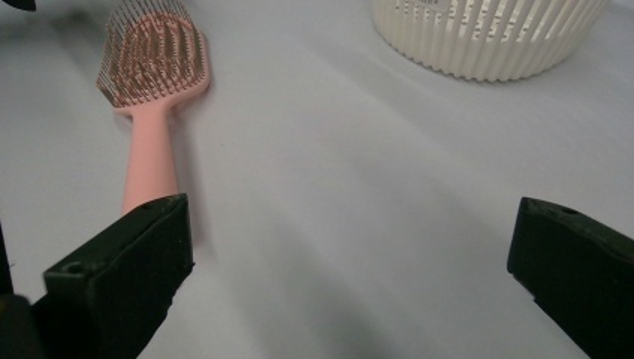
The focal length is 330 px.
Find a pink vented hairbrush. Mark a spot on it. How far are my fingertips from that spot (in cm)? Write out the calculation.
Where the fingertips would meet: pixel (342, 198), depth ≈ 11.2 cm
Pink vented hairbrush: pixel (154, 74), depth ≈ 23.6 cm
Forward = object depth - fingertip depth = 23.6 - 11.2 = 12.4 cm
Right of the fingertips ≈ -12.7 cm
Down from the fingertips ≈ -8.3 cm
Distance = sqrt(forward^2 + right^2 + down^2) = sqrt(12.4^2 + (-12.7)^2 + (-8.3)^2) = 19.6 cm
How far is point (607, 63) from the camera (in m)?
0.210
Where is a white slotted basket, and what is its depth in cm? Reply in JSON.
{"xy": [492, 41], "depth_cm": 18.4}
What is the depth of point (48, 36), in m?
0.313
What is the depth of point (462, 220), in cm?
16.1
